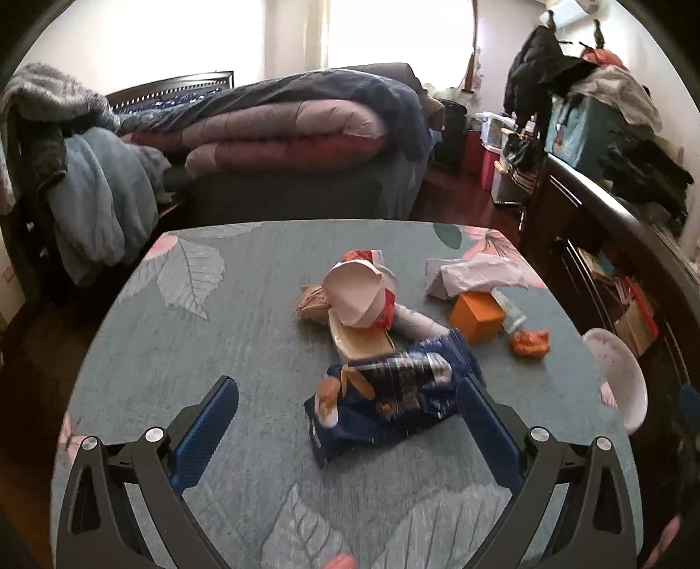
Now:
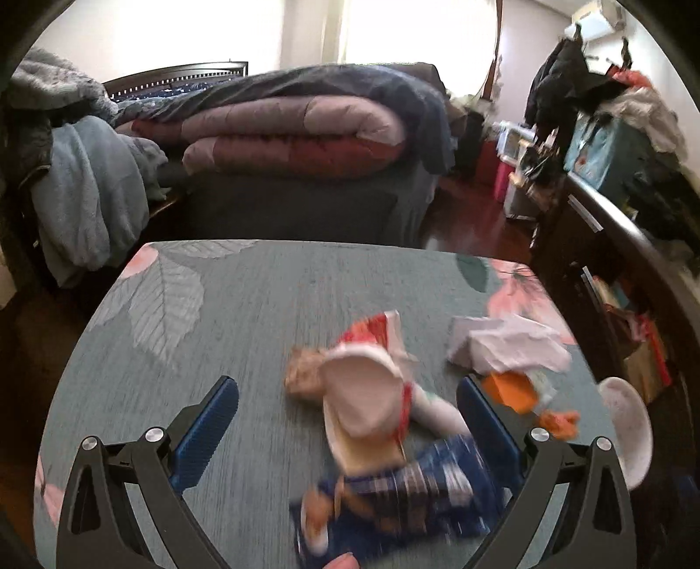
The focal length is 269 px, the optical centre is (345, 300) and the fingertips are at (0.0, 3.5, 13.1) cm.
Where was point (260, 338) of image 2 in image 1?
[274, 289]
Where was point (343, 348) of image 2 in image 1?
[338, 264]
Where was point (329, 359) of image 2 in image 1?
[328, 273]
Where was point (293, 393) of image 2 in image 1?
[304, 314]
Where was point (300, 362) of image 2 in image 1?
[308, 294]
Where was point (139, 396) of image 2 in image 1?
[173, 340]
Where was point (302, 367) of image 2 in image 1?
[310, 295]
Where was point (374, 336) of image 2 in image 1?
[362, 257]
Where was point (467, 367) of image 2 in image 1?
[443, 298]
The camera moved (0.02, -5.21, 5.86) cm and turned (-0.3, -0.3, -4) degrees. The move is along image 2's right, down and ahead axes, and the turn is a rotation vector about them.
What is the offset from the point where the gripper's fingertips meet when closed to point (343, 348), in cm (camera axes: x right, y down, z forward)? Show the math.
In image 1: (338, 264)
Lens distortion: small
Corrected for the turn = (338, 264) rotated by (0.3, 0.3, 4) degrees = (342, 262)
Parallax in y = 262 - 348 = -86 px
Pixels from centre = 262 - 300 = -38 px
Depth = (focal length × move down - pixels from centre × move ahead) / parallax = (269 × (-5.21) - (-38) × 5.86) / (-86) = (-1401.49 - (-222.68)) / (-86) = -1178.81 / (-86) = 13.7 cm
Right of the camera = (x - centre x) × depth / focal length = (343 - 345) × 13.7 / 269 = -0.1 cm
Down from the camera = (y - centre y) × depth / focal length = (348 - 300) × 13.7 / 269 = 2.4 cm
Offset = (right, down, depth) - fingertips = (-0.1, 2.4, 13.7) - (0.0, 3.5, 13.1) = (-0.1, -1.1, 0.6) cm
Is that point where the fingertips would close? maybe
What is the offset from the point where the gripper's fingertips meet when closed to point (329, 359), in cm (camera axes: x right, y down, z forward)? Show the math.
In image 1: (328, 273)
Lens distortion: small
Corrected for the turn = (328, 273) rotated by (0.3, 0.3, 4) degrees = (331, 271)
Parallax in y = 271 - 359 = -88 px
Pixels from centre = 271 - 300 = -29 px
Depth = (focal length × move down - pixels from centre × move ahead) / parallax = (269 × (-5.21) - (-29) × 5.86) / (-88) = (-1401.49 - (-169.94)) / (-88) = -1231.55 / (-88) = 14.0 cm
Right of the camera = (x - centre x) × depth / focal length = (329 - 345) × 14.0 / 269 = -0.8 cm
Down from the camera = (y - centre y) × depth / focal length = (359 - 300) × 14.0 / 269 = 3.1 cm
Offset = (right, down, depth) - fingertips = (-0.8, 3.1, 14.0) - (0.0, 3.5, 13.1) = (-0.8, -0.4, 0.9) cm
Is that point where the fingertips would close? maybe
